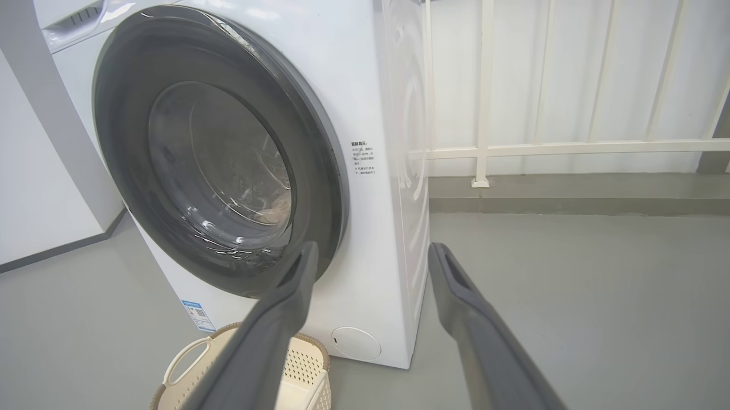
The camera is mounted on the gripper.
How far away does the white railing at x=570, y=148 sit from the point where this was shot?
Roughly 109.0 centimetres.
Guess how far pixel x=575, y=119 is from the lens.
Roughly 106.0 centimetres.
